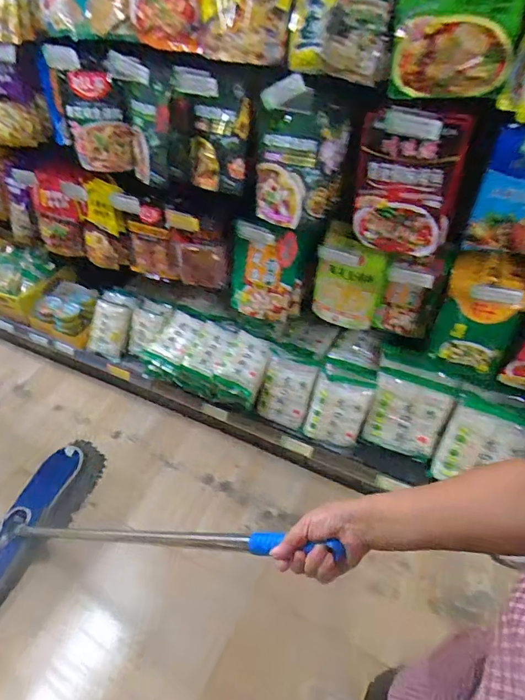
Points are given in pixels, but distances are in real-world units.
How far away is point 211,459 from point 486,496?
1.312 m

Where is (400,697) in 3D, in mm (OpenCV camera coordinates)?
(205, 515, 656)

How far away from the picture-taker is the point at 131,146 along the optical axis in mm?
1356

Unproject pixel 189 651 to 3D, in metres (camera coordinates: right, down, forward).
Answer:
(-0.205, 0.852, 1.250)

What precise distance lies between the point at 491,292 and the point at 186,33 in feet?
2.971

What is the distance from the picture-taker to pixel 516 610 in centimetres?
26.5

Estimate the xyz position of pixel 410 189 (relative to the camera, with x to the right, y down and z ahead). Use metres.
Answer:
(0.331, -0.358, 0.990)

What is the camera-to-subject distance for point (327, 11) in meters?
0.837

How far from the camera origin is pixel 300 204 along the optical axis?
1.082 m

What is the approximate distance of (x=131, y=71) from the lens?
1119 millimetres

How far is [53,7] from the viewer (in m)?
1.177

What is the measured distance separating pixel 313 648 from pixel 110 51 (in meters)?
1.684

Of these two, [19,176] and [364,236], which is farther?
[19,176]

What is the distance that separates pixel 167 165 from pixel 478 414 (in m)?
1.142

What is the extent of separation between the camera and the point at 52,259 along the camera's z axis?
2.107m

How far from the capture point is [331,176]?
1.039 m

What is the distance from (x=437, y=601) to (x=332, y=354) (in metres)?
0.797

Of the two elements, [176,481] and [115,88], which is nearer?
[115,88]

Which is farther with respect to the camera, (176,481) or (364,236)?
(176,481)

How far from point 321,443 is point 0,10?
5.005 ft

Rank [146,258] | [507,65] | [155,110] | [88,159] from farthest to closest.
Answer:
[146,258] > [88,159] > [155,110] > [507,65]

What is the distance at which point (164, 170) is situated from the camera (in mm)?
1263

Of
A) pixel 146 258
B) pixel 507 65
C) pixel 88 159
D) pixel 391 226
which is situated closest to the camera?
pixel 507 65
